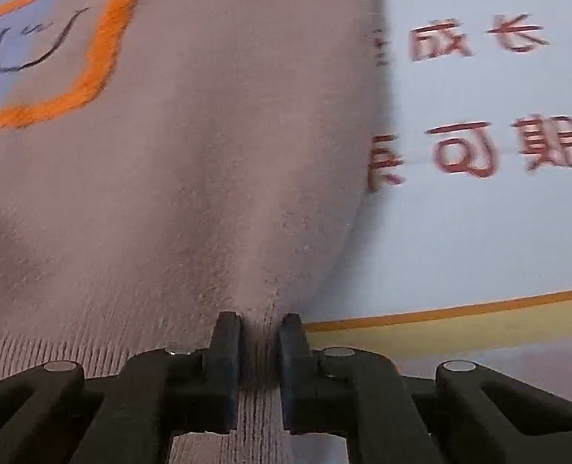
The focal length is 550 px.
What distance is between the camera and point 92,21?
0.901ft

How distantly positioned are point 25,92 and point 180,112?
4.08 inches

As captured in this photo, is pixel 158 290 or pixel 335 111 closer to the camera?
pixel 158 290

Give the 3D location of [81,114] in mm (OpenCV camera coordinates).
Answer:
(-92, -53, 234)

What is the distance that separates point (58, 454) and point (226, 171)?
13.6cm

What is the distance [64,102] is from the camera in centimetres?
24.3

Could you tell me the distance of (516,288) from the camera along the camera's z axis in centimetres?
16.5

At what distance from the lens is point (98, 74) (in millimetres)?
248

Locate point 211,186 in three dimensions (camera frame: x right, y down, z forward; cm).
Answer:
(-2.6, -1.6, 19.2)

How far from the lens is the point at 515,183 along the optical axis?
18.4 cm

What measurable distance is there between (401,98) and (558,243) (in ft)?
0.281

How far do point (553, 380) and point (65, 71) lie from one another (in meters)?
0.253

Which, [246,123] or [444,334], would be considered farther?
[246,123]

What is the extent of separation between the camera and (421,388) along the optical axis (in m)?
0.091

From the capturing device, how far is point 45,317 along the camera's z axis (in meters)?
0.156

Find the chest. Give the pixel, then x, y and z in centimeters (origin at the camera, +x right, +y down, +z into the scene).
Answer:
[198,88], at (-3.6, -5.9, 22.1)

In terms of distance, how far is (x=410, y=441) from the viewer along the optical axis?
68 mm

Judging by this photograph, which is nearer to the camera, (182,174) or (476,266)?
(476,266)
